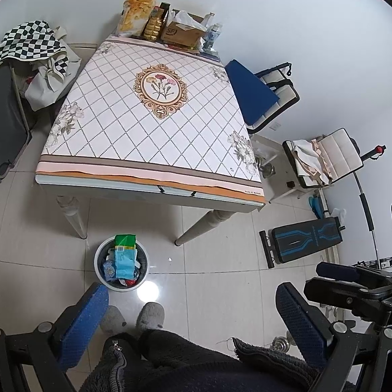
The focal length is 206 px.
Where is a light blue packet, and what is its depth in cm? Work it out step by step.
Location: (125, 262)
Opposite edges: (113, 257), (136, 257)
Size in pixels = 136 - 113 = 23 px
Real size ~ 9.8 cm
Depth = focal length * real size / size in pixels = 206 * 9.8 / 23 = 87.8 cm
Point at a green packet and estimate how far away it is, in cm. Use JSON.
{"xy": [125, 240], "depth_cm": 86.8}
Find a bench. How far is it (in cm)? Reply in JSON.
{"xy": [303, 238], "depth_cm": 157.4}
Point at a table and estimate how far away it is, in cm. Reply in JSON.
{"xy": [152, 177], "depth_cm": 51.8}
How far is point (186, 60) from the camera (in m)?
0.812
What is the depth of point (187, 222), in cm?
135.2
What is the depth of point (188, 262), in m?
1.268
